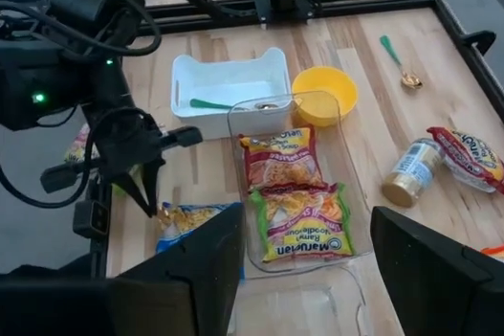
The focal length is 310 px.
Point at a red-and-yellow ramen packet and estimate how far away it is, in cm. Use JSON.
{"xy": [282, 167], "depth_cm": 47.2}
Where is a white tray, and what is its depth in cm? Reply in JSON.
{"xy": [229, 82], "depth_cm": 60.9}
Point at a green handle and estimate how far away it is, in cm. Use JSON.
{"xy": [386, 42], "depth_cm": 69.1}
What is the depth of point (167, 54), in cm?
65.8
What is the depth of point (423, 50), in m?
0.682
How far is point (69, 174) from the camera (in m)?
0.339
